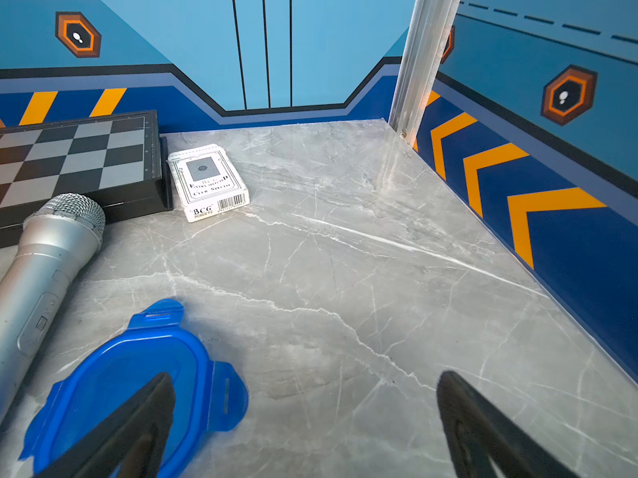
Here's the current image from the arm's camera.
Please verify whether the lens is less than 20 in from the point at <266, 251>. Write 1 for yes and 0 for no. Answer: 1
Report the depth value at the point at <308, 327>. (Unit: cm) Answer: approximately 19.9 cm
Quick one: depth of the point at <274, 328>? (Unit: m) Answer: approximately 0.196 m
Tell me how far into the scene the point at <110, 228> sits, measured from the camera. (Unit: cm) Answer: approximately 24.7 cm
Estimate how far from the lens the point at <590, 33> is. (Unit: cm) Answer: approximately 24.0 cm
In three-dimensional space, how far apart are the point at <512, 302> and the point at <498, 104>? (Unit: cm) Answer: approximately 22.7 cm
